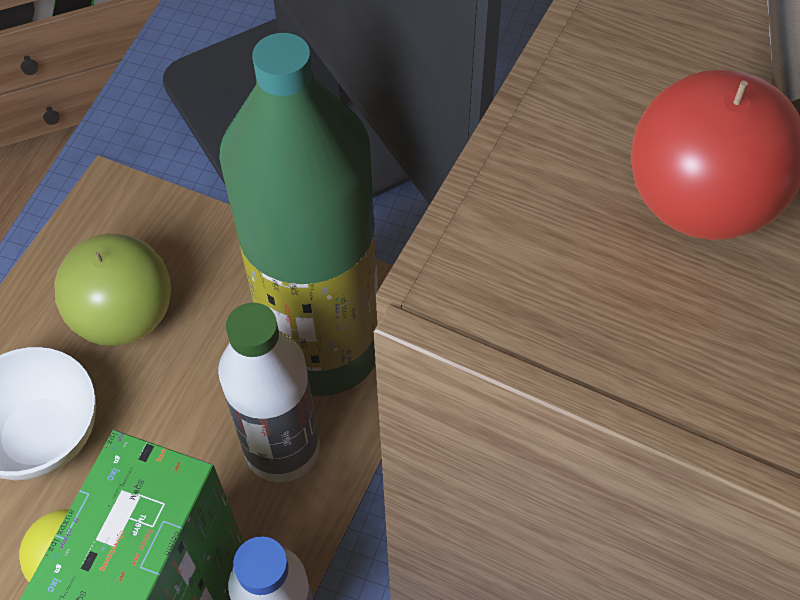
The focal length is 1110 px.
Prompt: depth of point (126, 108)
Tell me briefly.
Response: 974 millimeters.

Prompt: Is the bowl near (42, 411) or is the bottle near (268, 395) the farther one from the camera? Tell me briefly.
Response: Looks like the bowl.

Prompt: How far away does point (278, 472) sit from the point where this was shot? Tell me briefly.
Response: It's roughly 770 millimeters from the lens.

